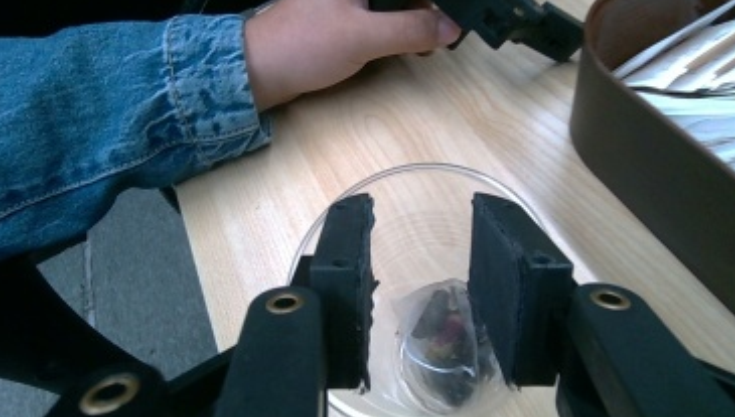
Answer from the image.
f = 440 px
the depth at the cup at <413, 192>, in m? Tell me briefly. 0.234 m from the camera.
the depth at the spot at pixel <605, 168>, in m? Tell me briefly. 0.198 m from the camera.
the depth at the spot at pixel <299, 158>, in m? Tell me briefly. 0.268 m from the camera.
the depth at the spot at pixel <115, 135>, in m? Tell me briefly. 0.231 m from the camera.
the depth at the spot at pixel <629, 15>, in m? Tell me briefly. 0.192 m from the camera.
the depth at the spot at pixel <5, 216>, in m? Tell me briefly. 0.233 m from the camera.
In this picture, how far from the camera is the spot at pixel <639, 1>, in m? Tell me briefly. 0.189 m, roughly.
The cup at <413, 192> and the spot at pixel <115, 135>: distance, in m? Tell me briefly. Looks like 0.158 m.
